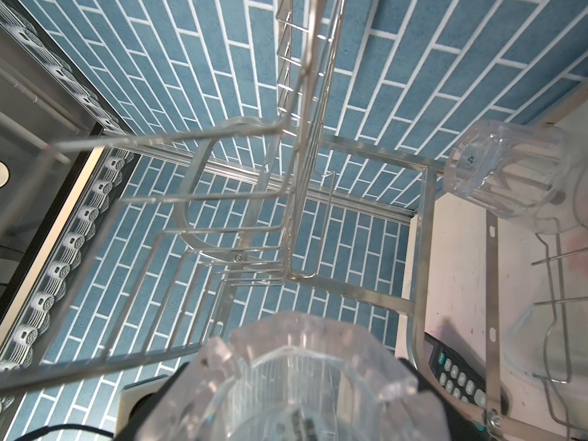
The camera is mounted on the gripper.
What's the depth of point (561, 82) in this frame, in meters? Roughly 0.327 meters.
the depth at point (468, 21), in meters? Roughly 0.297 meters.
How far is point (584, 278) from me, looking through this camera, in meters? Roughly 0.239 meters.
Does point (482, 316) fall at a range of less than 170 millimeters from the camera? No.
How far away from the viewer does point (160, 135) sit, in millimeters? Roughly 704 millimeters.
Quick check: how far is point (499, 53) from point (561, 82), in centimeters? Roughly 9.2 centimeters.
